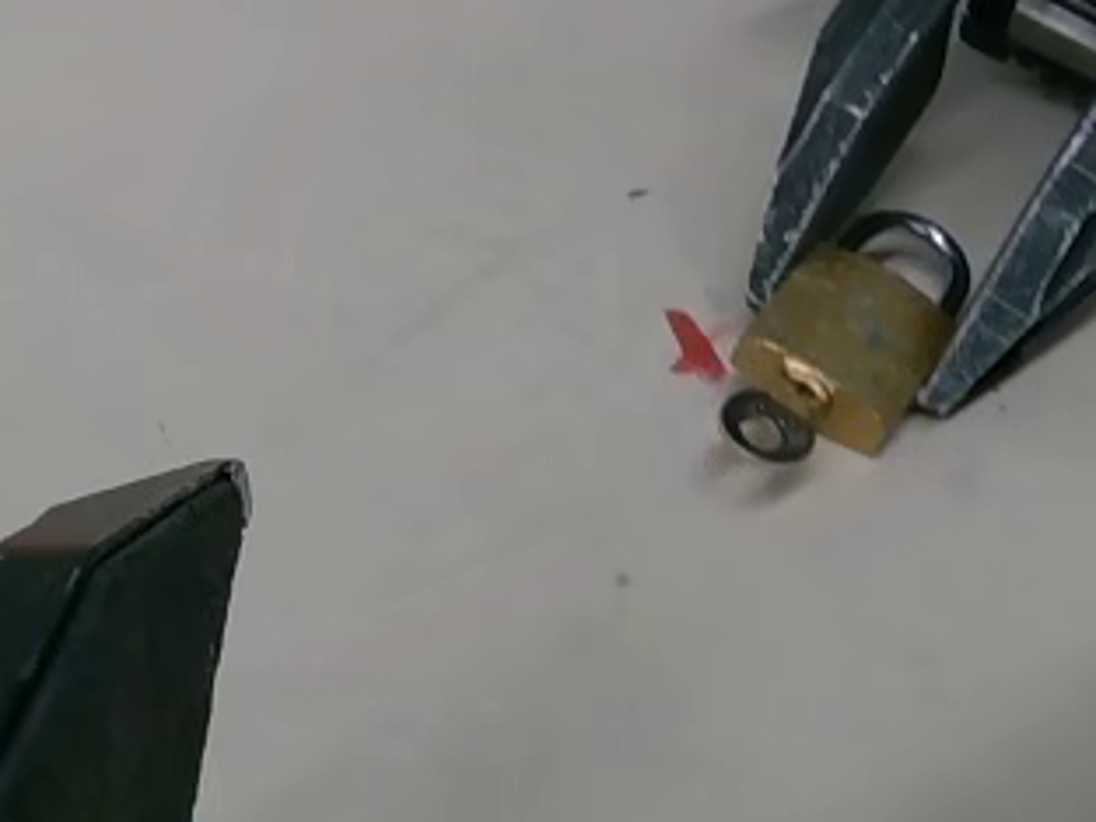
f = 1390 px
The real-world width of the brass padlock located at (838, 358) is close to 22 mm.
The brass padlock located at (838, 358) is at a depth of 180 mm.
